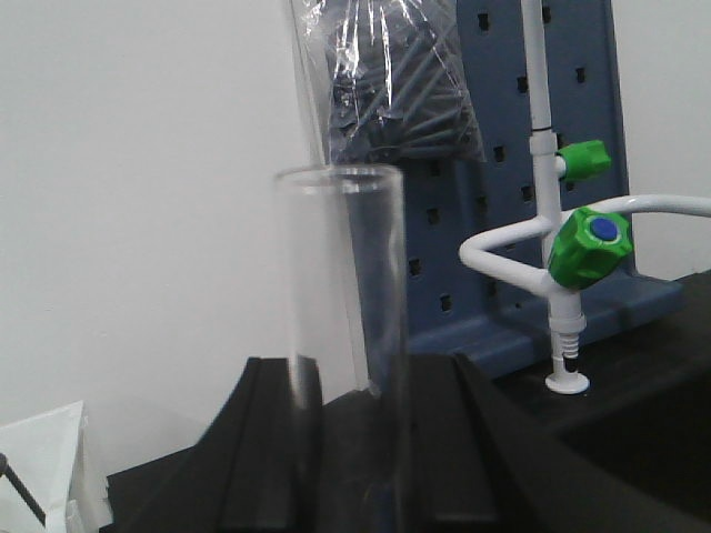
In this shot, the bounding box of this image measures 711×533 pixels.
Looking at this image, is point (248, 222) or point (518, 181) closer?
point (248, 222)

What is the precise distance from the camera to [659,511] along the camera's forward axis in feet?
0.216

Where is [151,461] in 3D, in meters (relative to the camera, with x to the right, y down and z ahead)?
(-0.221, 0.233, 0.611)

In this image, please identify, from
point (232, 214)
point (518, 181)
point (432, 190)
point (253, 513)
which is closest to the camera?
point (253, 513)

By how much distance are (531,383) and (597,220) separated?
1.045ft

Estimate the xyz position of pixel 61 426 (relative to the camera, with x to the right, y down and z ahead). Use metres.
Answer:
(-0.266, 0.162, 0.508)

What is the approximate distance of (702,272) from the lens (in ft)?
2.988

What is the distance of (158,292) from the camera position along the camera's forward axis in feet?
1.946

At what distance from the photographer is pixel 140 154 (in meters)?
0.570

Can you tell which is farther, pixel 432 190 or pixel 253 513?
pixel 432 190

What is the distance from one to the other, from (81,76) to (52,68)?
0.025 metres

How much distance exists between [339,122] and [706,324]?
1.703 feet

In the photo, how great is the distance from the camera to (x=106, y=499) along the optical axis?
51.1 cm

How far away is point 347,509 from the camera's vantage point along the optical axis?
95 mm

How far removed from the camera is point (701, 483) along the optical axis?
59.7cm

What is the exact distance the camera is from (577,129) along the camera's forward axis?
0.723 meters

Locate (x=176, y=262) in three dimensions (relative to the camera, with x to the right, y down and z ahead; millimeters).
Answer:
(-191, 14, 596)

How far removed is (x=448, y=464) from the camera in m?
0.083

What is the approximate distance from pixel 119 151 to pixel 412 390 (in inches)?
21.30

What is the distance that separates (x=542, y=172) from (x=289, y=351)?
346 mm

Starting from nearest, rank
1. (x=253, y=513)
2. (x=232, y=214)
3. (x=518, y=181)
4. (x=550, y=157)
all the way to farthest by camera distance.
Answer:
1. (x=253, y=513)
2. (x=550, y=157)
3. (x=232, y=214)
4. (x=518, y=181)

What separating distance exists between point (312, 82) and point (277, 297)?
24.7cm

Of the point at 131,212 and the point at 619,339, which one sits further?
the point at 619,339
